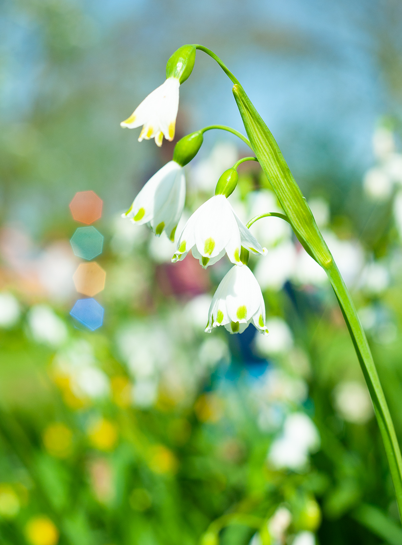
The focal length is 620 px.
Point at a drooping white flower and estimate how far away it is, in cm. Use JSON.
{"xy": [215, 233], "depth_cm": 15.5}
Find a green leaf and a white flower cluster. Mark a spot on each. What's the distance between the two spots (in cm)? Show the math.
Green leaf: pixel (282, 180), depth ≈ 14.7 cm
White flower cluster: pixel (202, 224), depth ≈ 15.5 cm
Difference across the image ≈ 2.2 cm
Depth difference = 15.5 - 14.7 = 0.8 cm
Straight-line distance = √(difference across the image² + depth difference²) = √(2.2² + 0.8²) = 2.3 cm
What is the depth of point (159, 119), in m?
0.15
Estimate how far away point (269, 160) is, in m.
0.15
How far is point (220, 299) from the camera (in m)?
0.16
